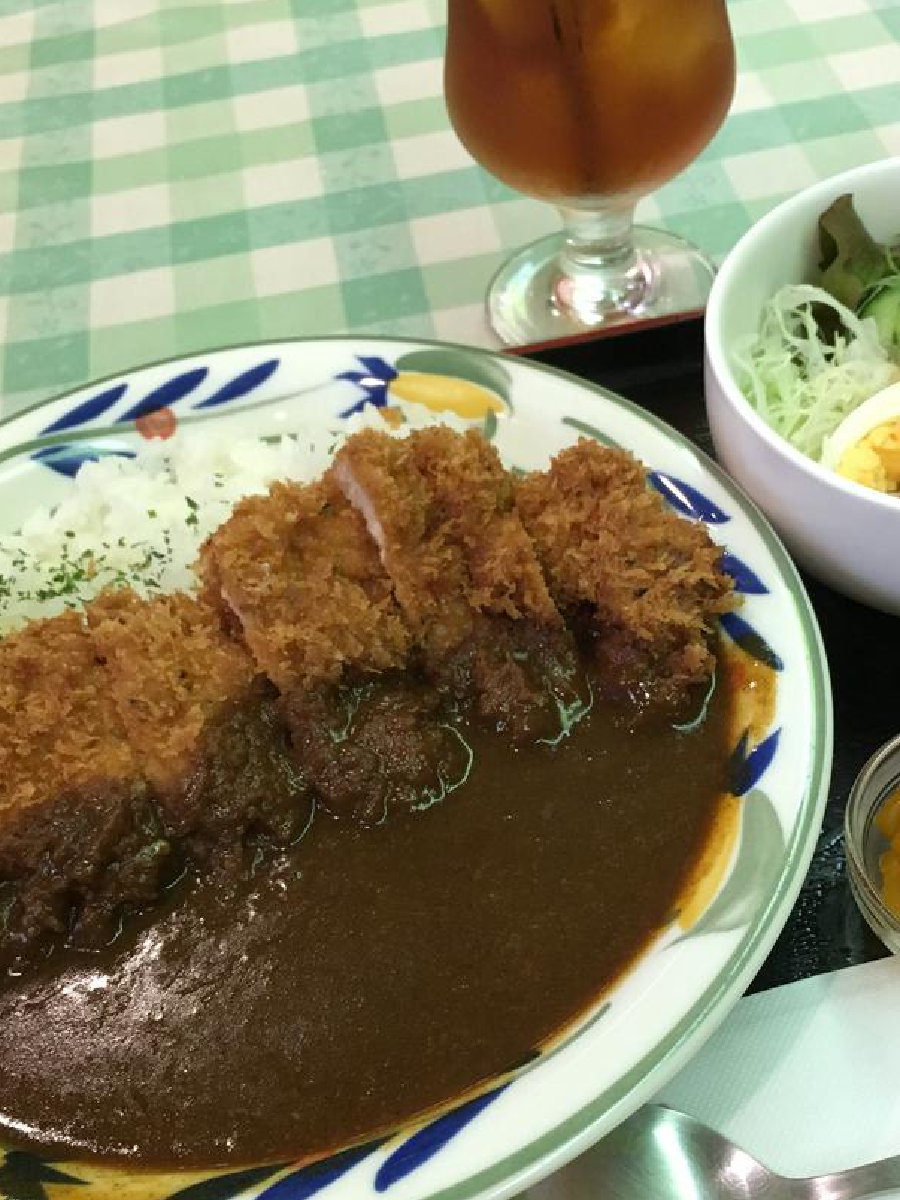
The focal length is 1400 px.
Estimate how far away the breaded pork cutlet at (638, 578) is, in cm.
34.2
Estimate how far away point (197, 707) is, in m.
0.327
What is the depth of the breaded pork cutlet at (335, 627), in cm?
33.7
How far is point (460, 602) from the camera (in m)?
0.346
